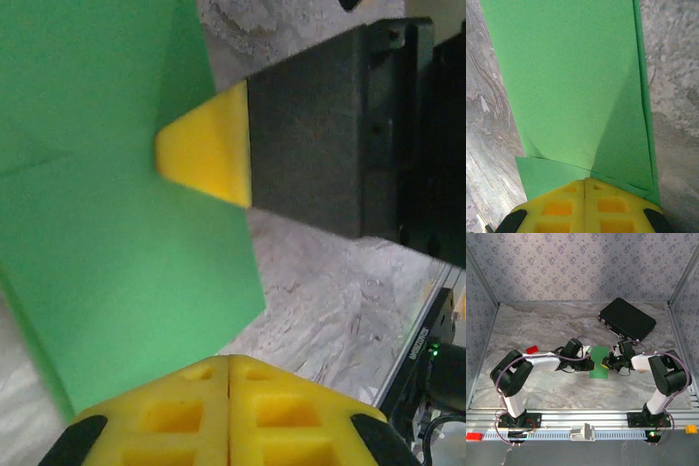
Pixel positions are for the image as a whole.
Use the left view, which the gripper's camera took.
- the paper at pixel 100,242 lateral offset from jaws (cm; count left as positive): 4.0
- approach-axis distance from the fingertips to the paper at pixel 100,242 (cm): 3.7
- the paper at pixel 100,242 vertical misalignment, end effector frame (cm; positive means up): 1.7
